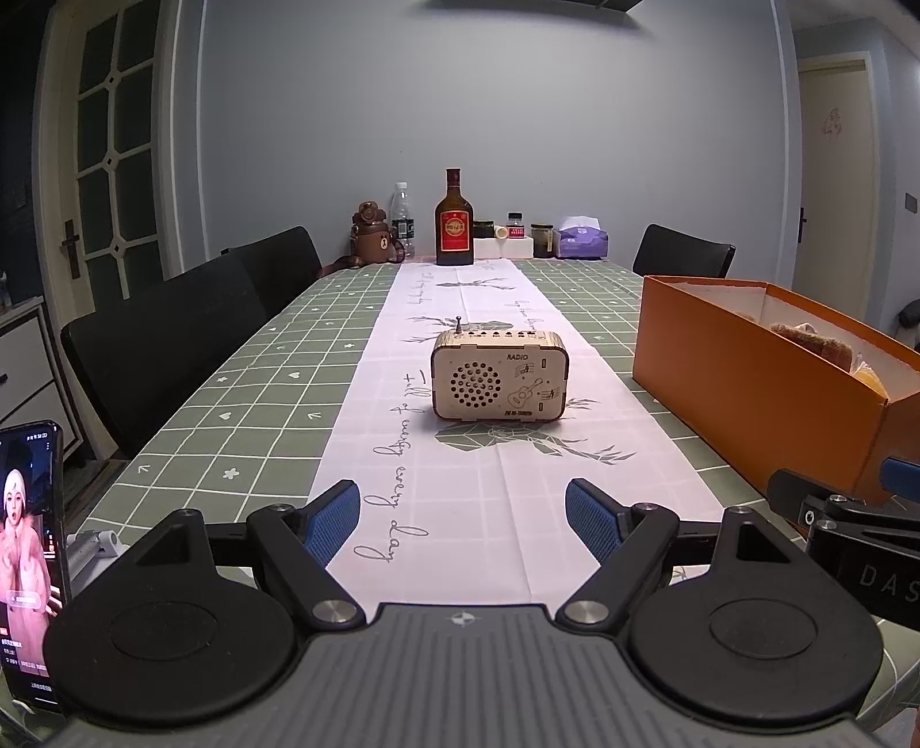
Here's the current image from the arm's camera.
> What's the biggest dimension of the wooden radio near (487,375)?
Roughly 11.4 centimetres at its longest.
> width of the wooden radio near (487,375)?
Probably around 7.8 centimetres.
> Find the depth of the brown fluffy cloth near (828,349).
Close to 22.2 centimetres.
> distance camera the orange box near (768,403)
It's about 25.8 centimetres away.
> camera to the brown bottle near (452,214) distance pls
Its depth is about 102.5 centimetres.
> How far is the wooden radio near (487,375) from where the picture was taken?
Maybe 35.9 centimetres.
